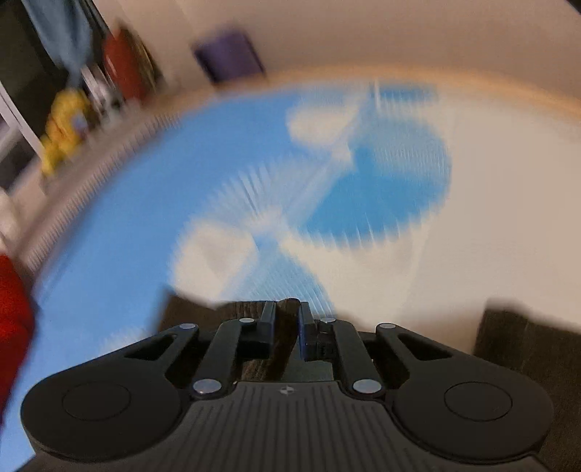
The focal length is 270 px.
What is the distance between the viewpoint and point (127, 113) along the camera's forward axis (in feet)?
2.991

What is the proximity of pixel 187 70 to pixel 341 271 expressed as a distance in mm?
1166

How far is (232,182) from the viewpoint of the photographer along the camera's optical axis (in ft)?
1.444

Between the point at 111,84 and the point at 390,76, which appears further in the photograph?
the point at 111,84

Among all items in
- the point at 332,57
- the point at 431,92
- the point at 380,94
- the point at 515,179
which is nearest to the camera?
the point at 515,179

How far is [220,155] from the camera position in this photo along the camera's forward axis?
1.702 feet

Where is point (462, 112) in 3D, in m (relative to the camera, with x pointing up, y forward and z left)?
(0.214, 0.340, -0.282)

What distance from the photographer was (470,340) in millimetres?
178

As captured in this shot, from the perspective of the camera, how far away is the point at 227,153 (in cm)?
51.4

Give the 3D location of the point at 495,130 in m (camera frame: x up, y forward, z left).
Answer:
(0.171, 0.294, -0.309)

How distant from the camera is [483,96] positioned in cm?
33.8

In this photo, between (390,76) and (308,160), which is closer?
(308,160)

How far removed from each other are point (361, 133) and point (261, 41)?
81.4 centimetres

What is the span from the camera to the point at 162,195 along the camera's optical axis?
0.517 metres

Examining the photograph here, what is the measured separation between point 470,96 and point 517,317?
15.56 inches

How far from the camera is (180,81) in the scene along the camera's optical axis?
1.026 meters

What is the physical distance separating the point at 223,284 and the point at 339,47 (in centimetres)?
88.1

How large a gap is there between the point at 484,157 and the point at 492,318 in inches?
8.58

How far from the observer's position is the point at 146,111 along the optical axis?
967mm

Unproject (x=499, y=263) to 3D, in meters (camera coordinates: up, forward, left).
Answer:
(-0.019, 0.201, -0.198)

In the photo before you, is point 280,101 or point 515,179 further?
point 280,101

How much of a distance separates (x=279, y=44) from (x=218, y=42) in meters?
0.237

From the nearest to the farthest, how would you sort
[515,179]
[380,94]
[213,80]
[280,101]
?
[515,179] < [380,94] < [280,101] < [213,80]
